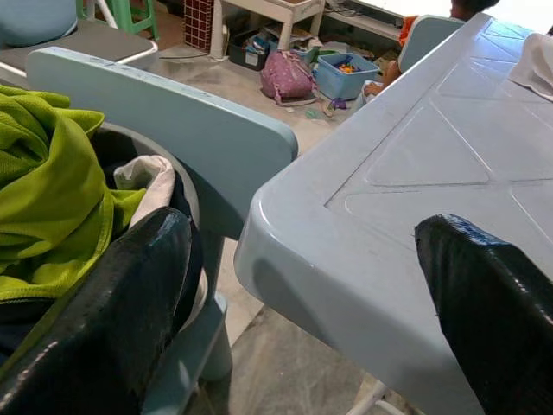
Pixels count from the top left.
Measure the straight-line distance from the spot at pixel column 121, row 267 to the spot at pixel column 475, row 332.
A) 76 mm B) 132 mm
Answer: A)
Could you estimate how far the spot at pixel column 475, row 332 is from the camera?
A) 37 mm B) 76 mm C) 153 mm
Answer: B)
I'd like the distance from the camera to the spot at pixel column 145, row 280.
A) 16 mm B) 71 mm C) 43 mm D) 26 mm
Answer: B)
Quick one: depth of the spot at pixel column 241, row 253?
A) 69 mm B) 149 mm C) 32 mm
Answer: B)
